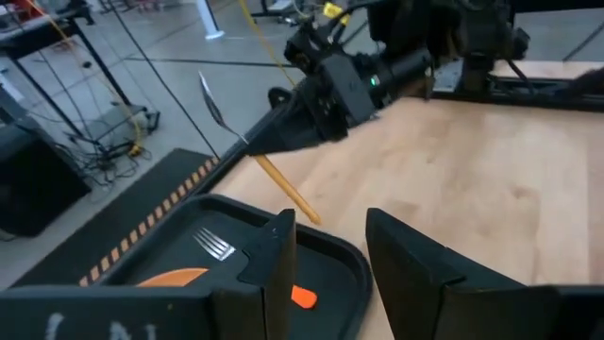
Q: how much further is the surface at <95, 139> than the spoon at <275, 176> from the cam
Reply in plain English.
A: It's 2.24 metres farther away.
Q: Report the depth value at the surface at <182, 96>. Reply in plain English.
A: Maybe 3.18 metres.
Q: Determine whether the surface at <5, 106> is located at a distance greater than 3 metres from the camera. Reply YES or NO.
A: NO
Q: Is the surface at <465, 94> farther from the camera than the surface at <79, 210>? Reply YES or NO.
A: NO
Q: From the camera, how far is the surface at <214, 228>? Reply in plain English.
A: 0.50 metres.
